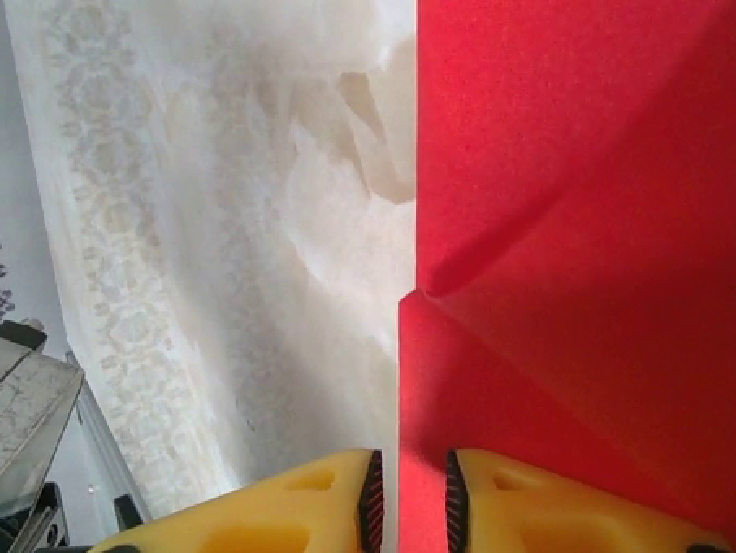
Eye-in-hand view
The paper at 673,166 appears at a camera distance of 0.059 metres.
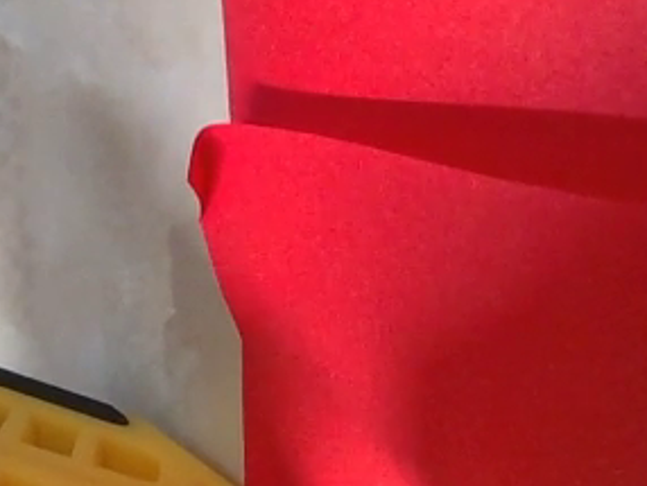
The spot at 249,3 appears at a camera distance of 0.115 metres.
